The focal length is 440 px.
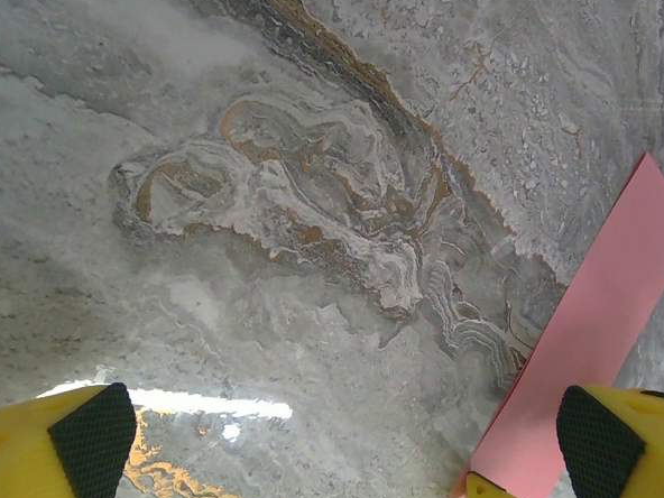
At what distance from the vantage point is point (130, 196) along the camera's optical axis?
10.0cm

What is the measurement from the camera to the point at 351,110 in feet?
0.402

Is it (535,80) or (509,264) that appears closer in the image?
(535,80)

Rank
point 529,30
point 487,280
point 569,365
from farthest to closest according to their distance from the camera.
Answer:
1. point 569,365
2. point 487,280
3. point 529,30

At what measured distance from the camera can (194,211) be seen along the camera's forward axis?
4.27 inches

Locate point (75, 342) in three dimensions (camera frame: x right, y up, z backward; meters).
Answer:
(-0.060, -0.022, -0.103)

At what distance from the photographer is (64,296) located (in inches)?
3.90

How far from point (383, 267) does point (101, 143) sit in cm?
8.8

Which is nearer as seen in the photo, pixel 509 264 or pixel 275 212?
pixel 275 212

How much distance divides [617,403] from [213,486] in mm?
112

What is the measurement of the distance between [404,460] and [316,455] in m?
0.045

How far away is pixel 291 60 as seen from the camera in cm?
11.0

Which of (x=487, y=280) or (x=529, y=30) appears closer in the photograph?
(x=529, y=30)

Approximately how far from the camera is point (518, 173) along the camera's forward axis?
16.6 centimetres

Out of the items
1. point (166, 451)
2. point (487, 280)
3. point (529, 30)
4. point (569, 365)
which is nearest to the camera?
point (166, 451)

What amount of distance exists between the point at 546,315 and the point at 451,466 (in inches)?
3.19

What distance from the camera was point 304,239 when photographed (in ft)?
0.415

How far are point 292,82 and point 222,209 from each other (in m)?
0.037

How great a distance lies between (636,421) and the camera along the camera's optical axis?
71mm

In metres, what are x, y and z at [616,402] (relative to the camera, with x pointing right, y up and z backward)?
(0.052, -0.028, -0.078)

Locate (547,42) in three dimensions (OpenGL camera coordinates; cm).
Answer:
(7.8, 7.5, -15.5)

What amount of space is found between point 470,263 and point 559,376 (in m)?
0.106

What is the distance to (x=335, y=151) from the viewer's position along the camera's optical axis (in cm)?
12.4
